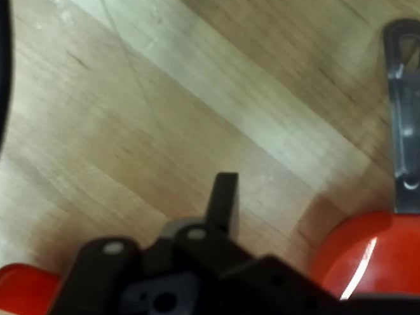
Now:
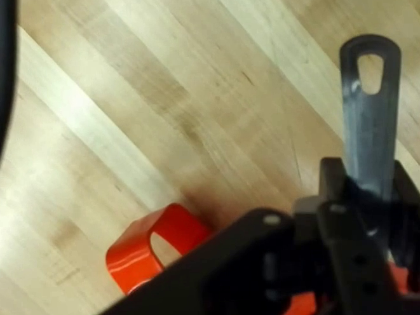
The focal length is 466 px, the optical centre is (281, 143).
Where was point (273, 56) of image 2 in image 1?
[108, 20]
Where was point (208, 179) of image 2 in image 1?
[61, 220]
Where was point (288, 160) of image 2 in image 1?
[168, 170]
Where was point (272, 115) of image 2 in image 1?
[129, 109]
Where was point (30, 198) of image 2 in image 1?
out of view
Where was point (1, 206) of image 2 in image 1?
out of view
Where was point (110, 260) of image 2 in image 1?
out of view
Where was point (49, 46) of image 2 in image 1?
out of view
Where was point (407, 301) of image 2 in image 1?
on the gripper
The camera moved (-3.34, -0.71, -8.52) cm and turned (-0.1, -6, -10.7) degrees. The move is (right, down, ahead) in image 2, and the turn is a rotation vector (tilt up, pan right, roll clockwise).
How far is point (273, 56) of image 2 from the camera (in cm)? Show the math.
In image 1: (108, 20)
Lens distortion: small
Corrected for the turn = (108, 20) rotated by (0.1, 6, 10.7) degrees = (186, -2)
Shift in x = 186 - 273 = -87 px
Pixels from centre = 186 - 281 = -95 px
Depth = (focal length * move right - pixels from centre * move ahead) / shift = (466 * (-3.34) - (-95) * (-8.52)) / (-87) = (-1556.44 - 809.4) / (-87) = -2365.84 / (-87) = 27.2 cm
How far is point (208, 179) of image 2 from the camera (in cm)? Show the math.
In image 1: (61, 220)
Lens distortion: small
Corrected for the turn = (61, 220) rotated by (0.1, 6, 10.7) degrees = (108, 180)
Shift in x = 108 - 208 = -100 px
Pixels from centre = 108 - 281 = -173 px
Depth = (focal length * move right - pixels from centre * move ahead) / shift = (466 * (-3.34) - (-173) * (-8.52)) / (-100) = (-1556.44 - 1473.96) / (-100) = -3030.4 / (-100) = 30.3 cm
